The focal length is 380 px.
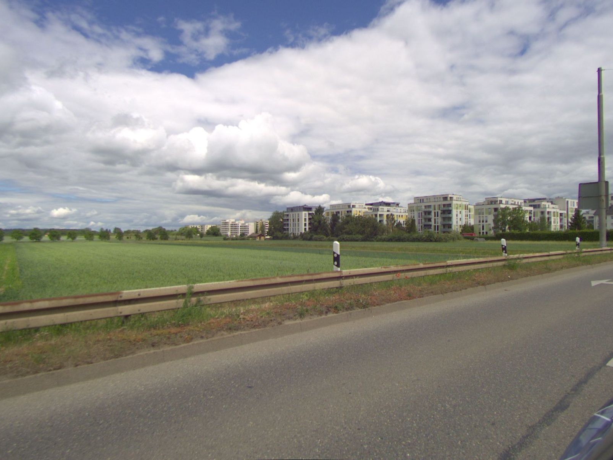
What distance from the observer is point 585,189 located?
22340 mm

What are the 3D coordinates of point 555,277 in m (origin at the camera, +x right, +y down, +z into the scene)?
(7.77, 1.43, 12.02)

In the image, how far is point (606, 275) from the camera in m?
12.8

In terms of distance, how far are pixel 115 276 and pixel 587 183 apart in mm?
26583

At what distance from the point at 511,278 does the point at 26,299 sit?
14.0 metres

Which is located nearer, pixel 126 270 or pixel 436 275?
pixel 436 275

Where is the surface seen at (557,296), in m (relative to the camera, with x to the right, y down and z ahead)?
(5.78, 1.46, 8.87)

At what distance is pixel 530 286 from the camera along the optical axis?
1007 cm

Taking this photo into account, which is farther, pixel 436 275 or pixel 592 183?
pixel 592 183

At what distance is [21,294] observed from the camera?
12743mm

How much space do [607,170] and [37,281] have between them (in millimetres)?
29615

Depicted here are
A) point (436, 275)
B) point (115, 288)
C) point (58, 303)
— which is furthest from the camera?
point (115, 288)

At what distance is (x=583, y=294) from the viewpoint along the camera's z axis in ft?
29.1

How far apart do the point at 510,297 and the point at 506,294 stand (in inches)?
17.8

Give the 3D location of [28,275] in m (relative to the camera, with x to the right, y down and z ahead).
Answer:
(-15.68, 2.43, 21.21)

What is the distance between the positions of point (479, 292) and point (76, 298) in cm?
1100

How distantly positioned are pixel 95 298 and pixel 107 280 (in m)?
6.73

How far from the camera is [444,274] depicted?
9410 mm

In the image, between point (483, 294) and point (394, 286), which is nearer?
point (394, 286)

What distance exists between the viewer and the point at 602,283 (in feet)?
36.2

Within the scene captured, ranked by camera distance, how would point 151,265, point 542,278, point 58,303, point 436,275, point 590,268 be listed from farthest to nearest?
point 151,265, point 590,268, point 542,278, point 58,303, point 436,275

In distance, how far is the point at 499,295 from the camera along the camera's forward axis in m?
8.60

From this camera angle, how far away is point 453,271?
9.80 m
